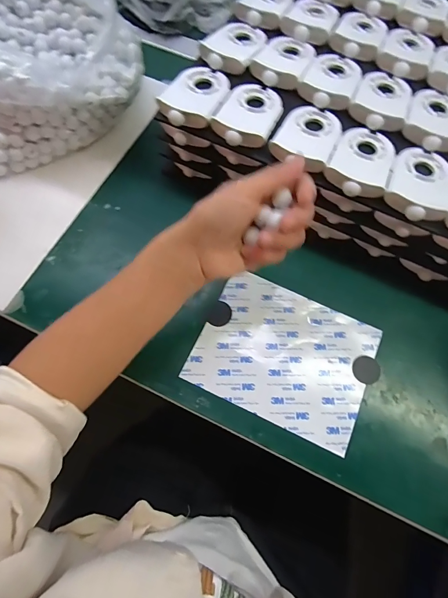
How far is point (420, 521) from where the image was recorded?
0.31 m

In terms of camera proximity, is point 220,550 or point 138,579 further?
point 220,550

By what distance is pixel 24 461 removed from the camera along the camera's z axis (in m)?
0.24

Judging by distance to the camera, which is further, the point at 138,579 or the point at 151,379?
the point at 151,379

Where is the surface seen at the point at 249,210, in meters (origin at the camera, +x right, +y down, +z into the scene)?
(0.020, -0.069, 0.270)

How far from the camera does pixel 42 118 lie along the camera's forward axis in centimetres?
39.2

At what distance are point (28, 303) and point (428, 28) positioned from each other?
578 millimetres

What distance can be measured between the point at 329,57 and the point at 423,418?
409 millimetres

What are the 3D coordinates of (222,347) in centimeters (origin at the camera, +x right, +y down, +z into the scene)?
(-0.2, 5.0, 36.0)

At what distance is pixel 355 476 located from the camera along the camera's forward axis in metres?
0.32

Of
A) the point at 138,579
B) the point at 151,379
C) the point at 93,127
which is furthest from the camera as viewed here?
the point at 93,127

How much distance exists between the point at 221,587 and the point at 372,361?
241 mm

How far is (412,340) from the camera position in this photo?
0.38m

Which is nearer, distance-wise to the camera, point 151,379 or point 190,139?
point 151,379

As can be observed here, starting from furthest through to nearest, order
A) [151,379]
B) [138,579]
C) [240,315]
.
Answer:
[240,315]
[151,379]
[138,579]

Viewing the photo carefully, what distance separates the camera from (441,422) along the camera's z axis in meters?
0.34

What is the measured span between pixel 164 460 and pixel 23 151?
428 millimetres

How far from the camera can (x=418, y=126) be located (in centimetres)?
35.1

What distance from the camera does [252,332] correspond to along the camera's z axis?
368 millimetres

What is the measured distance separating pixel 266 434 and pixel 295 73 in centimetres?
37.7

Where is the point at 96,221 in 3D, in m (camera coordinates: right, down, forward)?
(-0.154, -0.093, 0.415)

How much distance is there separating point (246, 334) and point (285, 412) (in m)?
0.09

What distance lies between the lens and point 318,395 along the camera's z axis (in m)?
0.35
